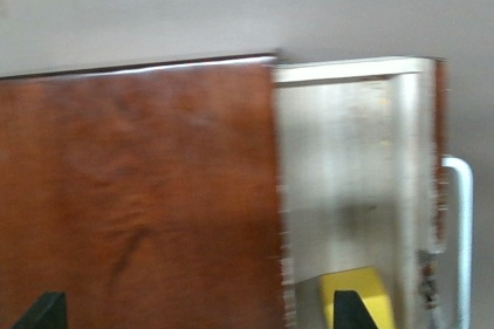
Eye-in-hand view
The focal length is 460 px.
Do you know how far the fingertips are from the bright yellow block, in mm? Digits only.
259
